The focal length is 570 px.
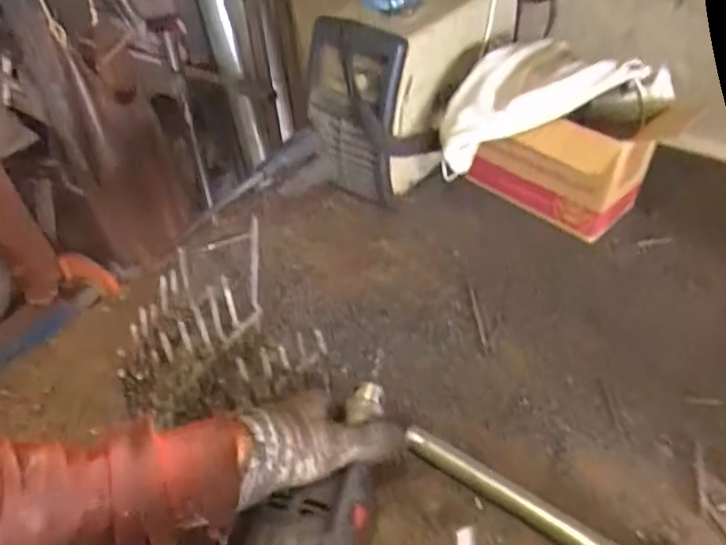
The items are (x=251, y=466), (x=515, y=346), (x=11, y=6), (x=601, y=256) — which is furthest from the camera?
(x=11, y=6)

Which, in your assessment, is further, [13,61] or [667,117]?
[13,61]

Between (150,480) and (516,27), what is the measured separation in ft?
2.422

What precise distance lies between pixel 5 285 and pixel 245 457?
3.406ft

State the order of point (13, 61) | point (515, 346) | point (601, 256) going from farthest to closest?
point (13, 61) > point (601, 256) > point (515, 346)

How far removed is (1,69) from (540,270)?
3.398 ft

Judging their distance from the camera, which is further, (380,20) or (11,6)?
(11,6)

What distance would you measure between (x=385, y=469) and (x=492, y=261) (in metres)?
0.291

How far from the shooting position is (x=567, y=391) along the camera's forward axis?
56.6 cm

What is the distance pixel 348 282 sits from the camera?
688mm

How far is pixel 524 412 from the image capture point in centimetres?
55.4

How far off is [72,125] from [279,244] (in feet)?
1.986

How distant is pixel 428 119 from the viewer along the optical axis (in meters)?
0.711

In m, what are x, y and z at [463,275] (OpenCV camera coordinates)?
(0.118, 0.004, 0.674)

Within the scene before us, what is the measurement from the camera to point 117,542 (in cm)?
37.3

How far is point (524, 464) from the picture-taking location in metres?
0.519

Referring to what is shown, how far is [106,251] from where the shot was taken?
145.9cm

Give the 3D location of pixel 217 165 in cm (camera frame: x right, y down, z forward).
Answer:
(-34.2, -25.1, 135.0)

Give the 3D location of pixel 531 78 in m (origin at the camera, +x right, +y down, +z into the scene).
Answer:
(0.193, -0.222, 0.660)

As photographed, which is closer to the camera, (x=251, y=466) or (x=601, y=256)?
(x=251, y=466)

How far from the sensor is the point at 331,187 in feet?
2.510

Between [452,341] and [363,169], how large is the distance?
255 mm

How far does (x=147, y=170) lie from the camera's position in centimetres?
121.4
